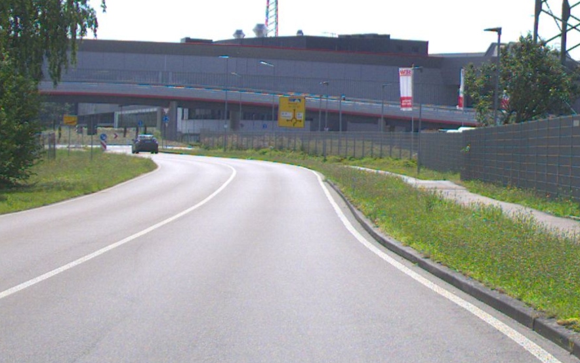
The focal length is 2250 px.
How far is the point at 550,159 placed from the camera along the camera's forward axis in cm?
5424

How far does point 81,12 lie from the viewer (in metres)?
71.4

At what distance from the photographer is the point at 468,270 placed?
79.2 feet

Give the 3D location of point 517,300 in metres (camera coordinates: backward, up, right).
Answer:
(-19.69, -1.04, 2.00)

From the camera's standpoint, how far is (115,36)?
242 ft

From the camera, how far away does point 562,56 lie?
261 feet

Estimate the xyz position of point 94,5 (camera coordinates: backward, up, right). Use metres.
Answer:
(-70.97, 5.49, -6.12)

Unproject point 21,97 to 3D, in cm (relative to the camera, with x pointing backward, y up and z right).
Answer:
(-5538, 204, -654)

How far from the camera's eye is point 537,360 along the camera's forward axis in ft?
50.8

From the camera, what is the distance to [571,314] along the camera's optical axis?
17495 mm

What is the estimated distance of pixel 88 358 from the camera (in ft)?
51.7

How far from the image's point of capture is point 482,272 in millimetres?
23346
